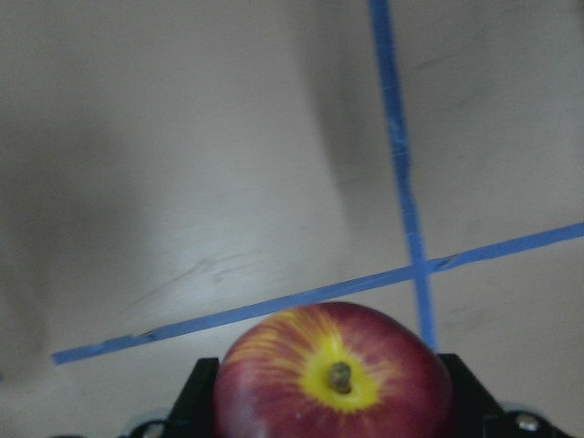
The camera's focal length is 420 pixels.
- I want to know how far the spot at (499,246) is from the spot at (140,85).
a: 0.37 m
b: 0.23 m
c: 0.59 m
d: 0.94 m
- b
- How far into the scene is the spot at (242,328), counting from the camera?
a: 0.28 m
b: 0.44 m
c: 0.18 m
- a
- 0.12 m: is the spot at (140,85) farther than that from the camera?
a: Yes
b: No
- a
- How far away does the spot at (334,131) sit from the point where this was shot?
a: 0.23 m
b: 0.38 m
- a
